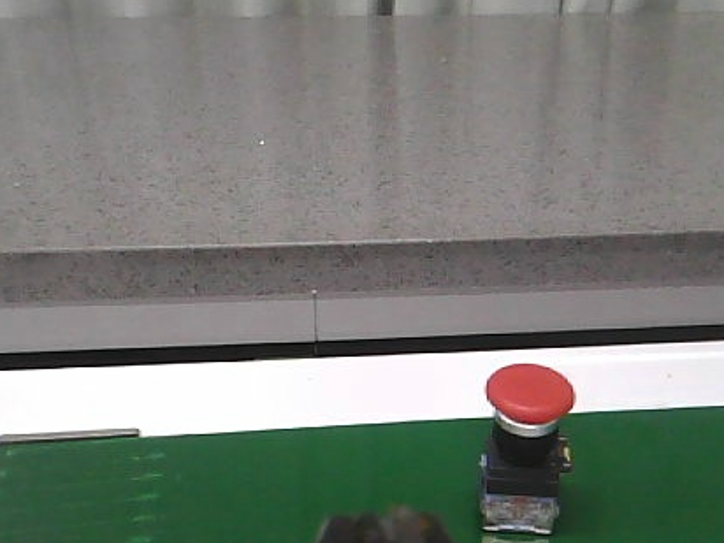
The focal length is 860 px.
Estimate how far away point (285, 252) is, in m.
0.586
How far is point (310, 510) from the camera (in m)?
0.413
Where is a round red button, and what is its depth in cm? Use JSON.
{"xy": [531, 394], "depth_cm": 36.6}
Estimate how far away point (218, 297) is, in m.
0.605
